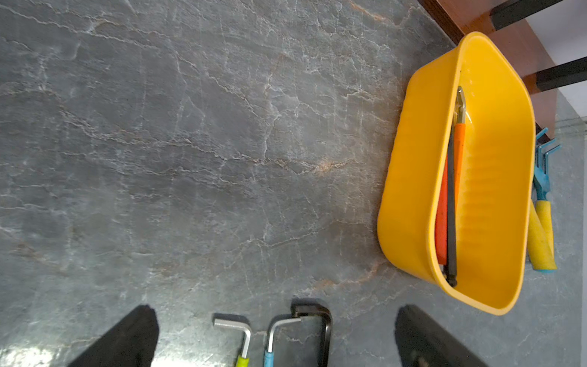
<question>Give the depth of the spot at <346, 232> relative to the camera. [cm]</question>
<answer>24.8 cm</answer>
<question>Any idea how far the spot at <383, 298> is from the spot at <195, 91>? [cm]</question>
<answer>25.3 cm</answer>
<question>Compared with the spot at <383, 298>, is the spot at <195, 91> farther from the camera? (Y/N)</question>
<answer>N</answer>
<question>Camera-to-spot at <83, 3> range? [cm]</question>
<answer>14.5 cm</answer>
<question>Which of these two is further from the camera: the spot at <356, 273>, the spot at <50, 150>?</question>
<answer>the spot at <356, 273></answer>
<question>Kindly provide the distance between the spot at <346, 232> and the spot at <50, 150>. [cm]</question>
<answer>23.1 cm</answer>
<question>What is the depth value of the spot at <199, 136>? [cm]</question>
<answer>17.9 cm</answer>
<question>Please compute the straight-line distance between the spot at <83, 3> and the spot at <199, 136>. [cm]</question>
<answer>10.4 cm</answer>
